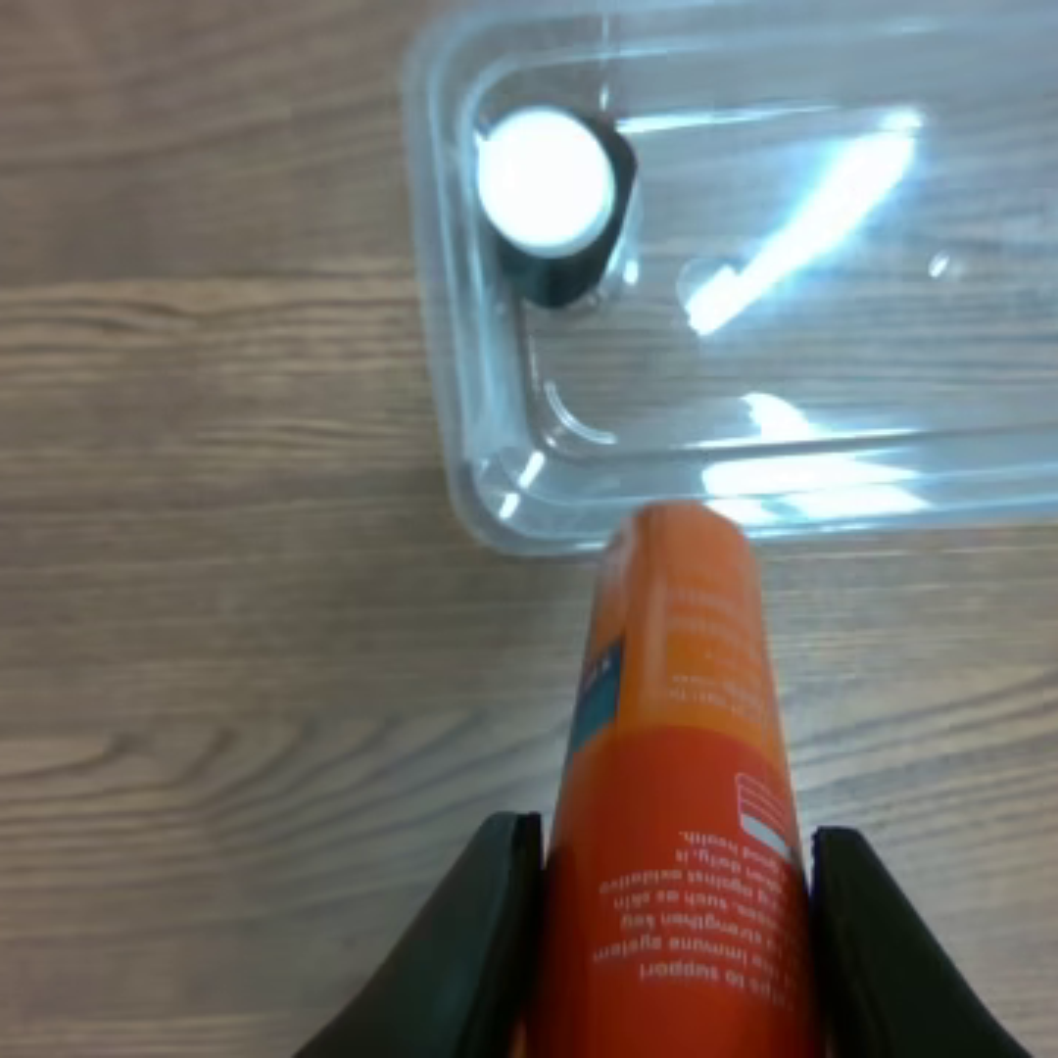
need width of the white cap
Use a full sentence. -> A grasp on the white cap requires a jaw opening of about 1.2 inches.
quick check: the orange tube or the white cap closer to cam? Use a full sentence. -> Of the white cap and the orange tube, the one nearer the lens is the orange tube.
